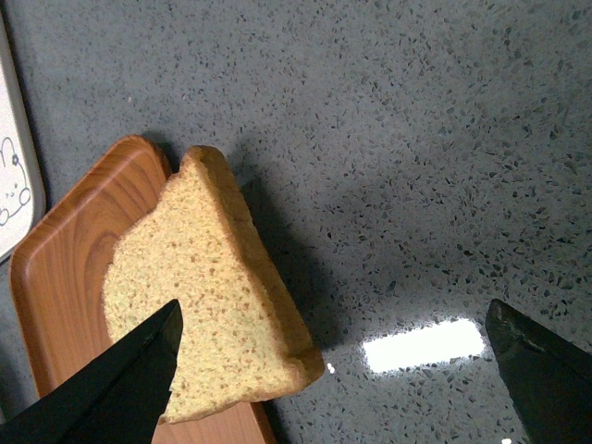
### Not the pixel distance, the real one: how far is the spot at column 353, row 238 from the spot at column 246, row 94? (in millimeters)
roughly 96 mm

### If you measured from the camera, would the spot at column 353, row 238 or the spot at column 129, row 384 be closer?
the spot at column 129, row 384

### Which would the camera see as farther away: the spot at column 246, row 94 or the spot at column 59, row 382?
the spot at column 59, row 382

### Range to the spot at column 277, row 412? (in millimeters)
roughly 189 mm

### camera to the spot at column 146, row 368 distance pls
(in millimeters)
roughly 80 mm

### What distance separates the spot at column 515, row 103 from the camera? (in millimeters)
roughly 132 mm

